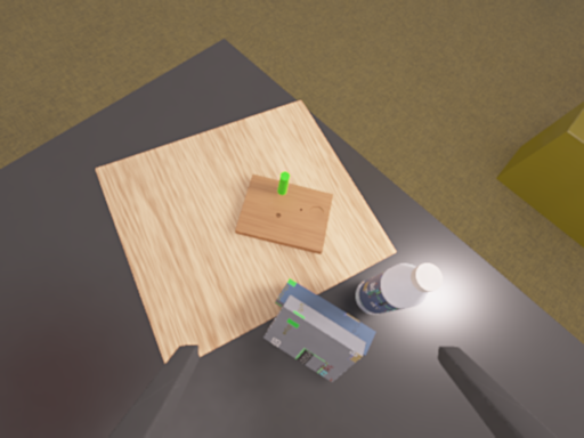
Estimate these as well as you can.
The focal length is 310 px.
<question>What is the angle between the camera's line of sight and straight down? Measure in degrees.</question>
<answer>22</answer>
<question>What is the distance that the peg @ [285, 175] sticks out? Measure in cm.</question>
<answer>5.4</answer>
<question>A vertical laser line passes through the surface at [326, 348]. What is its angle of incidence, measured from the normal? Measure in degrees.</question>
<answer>59</answer>
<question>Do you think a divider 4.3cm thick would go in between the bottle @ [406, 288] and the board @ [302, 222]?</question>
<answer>Yes.</answer>
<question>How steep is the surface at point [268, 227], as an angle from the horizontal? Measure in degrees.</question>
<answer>0</answer>
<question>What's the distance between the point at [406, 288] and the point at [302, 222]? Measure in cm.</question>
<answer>20.3</answer>
